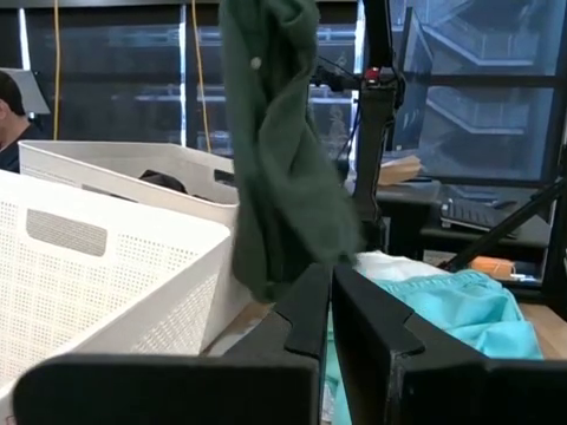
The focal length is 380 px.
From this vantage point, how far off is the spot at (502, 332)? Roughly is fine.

0.36 meters

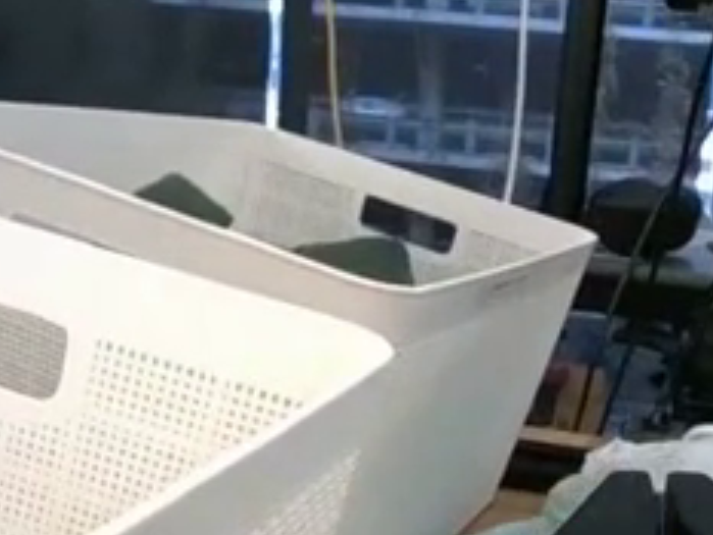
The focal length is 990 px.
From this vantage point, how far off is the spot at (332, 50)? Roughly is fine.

2.86 meters

